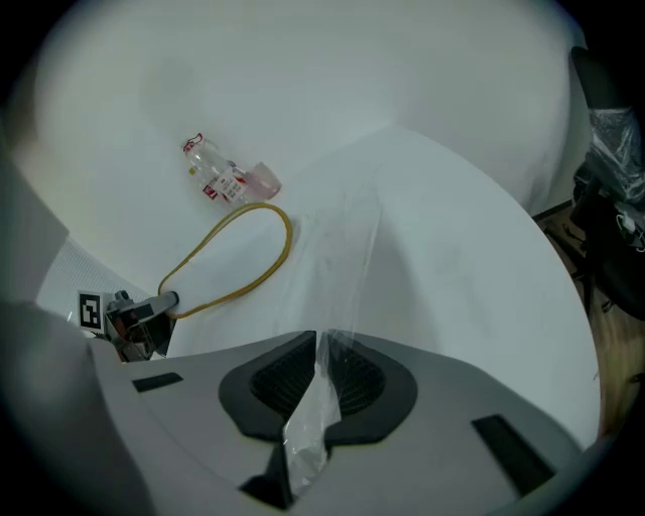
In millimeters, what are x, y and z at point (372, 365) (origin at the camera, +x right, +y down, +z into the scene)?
(26, 56, 66)

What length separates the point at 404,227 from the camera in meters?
0.15

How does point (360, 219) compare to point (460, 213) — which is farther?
point (360, 219)

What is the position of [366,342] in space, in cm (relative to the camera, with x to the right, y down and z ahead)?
(2.8, 5.4, 8.6)

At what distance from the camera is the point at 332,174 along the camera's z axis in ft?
1.04

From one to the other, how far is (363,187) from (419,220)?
0.383ft

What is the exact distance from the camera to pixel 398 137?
27.8cm

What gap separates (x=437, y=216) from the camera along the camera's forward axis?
0.14 m

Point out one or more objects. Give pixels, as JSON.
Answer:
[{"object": "slipper", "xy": [228, 264]}, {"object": "bag", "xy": [348, 262]}]

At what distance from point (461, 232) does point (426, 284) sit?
66mm

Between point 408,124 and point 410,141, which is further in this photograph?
point 408,124

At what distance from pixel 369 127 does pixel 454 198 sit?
341 millimetres

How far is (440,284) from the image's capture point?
103mm

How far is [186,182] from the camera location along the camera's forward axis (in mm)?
416

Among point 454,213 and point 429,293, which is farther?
point 454,213

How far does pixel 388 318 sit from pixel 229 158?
1.839 ft

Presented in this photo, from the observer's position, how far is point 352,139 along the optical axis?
35.8 cm

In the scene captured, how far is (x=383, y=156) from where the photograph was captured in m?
0.26
